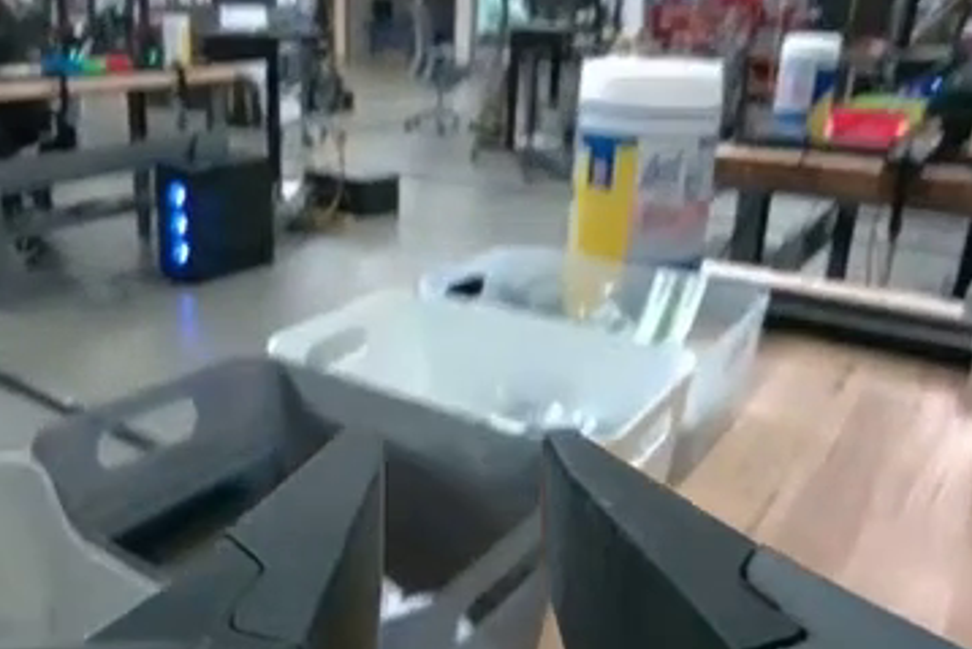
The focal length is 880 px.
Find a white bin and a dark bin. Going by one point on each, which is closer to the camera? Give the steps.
White bin: at (525, 373), depth ≈ 52.2 cm
Dark bin: at (156, 484), depth ≈ 42.0 cm
Comparison: 42.0 < 52.2
Closer: dark bin
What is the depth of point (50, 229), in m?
3.478
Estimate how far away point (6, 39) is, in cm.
339.9
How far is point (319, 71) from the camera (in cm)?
534.3
